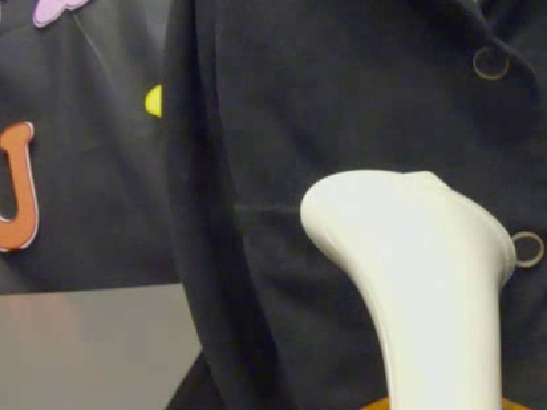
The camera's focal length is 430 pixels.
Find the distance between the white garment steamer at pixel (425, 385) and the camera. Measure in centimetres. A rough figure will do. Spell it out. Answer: ten centimetres
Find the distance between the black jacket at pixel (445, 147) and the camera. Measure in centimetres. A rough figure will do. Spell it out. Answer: twenty-two centimetres
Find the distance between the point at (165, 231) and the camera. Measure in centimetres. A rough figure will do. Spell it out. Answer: eighty-one centimetres
